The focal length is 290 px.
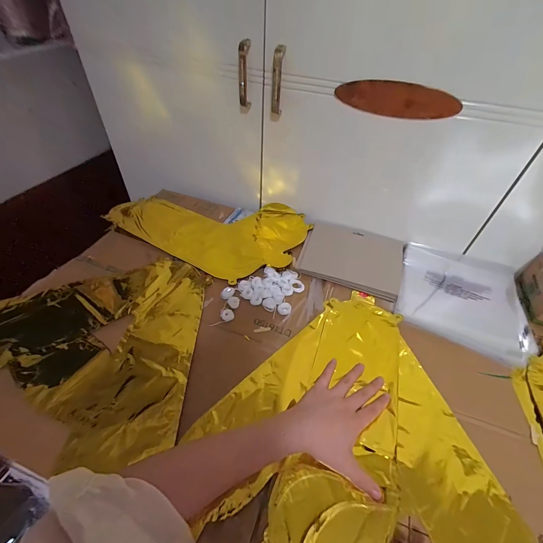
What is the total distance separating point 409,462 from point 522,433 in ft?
0.552

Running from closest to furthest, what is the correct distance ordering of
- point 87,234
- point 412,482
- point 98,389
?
point 412,482 → point 98,389 → point 87,234

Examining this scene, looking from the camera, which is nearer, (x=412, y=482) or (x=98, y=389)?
(x=412, y=482)

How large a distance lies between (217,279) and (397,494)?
15.61 inches

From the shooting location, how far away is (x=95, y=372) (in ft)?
1.326

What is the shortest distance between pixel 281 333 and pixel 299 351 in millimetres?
41

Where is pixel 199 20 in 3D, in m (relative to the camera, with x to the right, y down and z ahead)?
(-0.217, -0.758, 0.871)

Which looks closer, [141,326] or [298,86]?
[141,326]

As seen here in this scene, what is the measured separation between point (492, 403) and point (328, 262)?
0.397m

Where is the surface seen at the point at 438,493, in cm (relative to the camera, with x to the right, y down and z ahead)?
(19.3, 25.6, 33.3)

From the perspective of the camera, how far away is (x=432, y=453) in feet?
1.185

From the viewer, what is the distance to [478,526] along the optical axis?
1.034 feet

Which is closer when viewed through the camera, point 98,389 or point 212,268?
point 98,389

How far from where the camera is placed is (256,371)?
42.1 centimetres

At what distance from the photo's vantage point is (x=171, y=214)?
0.673 meters

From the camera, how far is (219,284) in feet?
1.711

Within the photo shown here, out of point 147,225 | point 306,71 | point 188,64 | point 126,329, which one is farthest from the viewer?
point 188,64

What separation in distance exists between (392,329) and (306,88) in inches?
18.63

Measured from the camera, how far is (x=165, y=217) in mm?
667

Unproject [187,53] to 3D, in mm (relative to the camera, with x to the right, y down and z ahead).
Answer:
(-261, -674, 894)

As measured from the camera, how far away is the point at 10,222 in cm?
69.3

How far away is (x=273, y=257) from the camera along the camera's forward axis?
1.877ft

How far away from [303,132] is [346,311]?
0.375 metres
